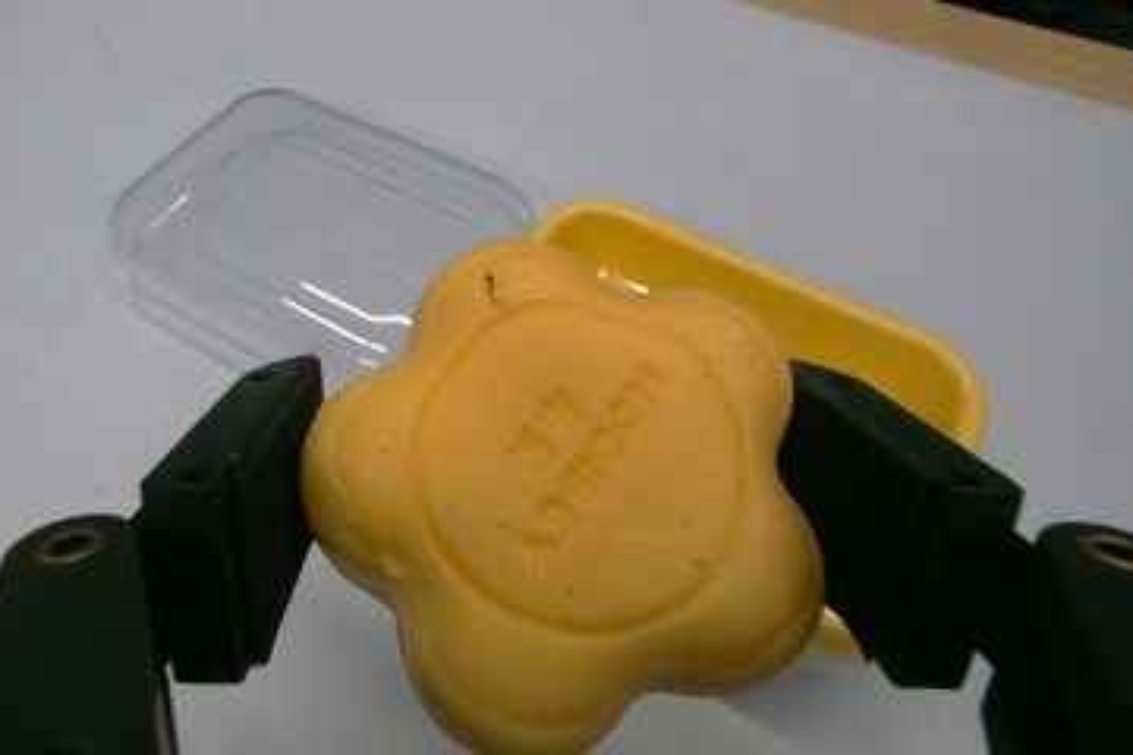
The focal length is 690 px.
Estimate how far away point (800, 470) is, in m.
0.086
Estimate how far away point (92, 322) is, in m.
0.229
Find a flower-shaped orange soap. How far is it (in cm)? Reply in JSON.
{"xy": [558, 504], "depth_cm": 7.1}
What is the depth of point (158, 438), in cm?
20.6
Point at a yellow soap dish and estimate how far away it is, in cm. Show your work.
Position in the image: (826, 322)
Edges: (562, 207), (983, 406)
Apparent span = sqrt((983 - 562)^2 + (406 - 207)^2) = 466 px
True span ≈ 12.3 cm
Distance from the camera = focal length * true span / apparent span = 690 * 12.3 / 466 = 18.2 cm
